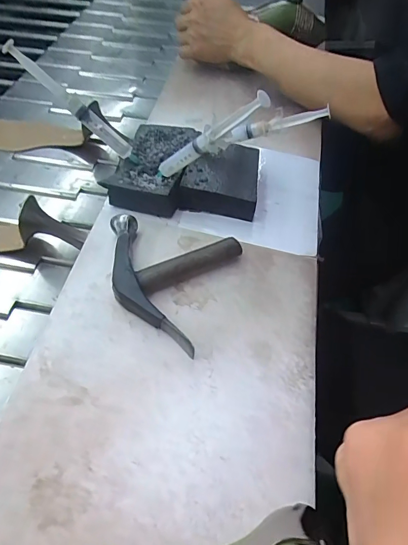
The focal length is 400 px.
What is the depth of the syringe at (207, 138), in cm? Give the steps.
Edges: (161, 176), (269, 96)
Actual size ≈ 13.4 cm
Apparent size = √((269 - 161)² + (176 - 96)²) = 134 px
Distance = focal length × actual size / apparent size = 400 × 13.4 / 134 = 40.0 cm
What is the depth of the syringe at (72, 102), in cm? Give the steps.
Edges: (8, 40), (131, 151)
Actual size ≈ 18.0 cm
Apparent size = √((131 - 8)² + (151 - 40)²) = 166 px
Distance = focal length × actual size / apparent size = 400 × 18.0 / 166 = 43.4 cm
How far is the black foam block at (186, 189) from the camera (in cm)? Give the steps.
Edges: (97, 181), (256, 194)
Actual size ≈ 19.2 cm
Apparent size = √((256 - 97)² + (194 - 181)²) = 160 px
Distance = focal length × actual size / apparent size = 400 × 19.2 / 160 = 48.0 cm
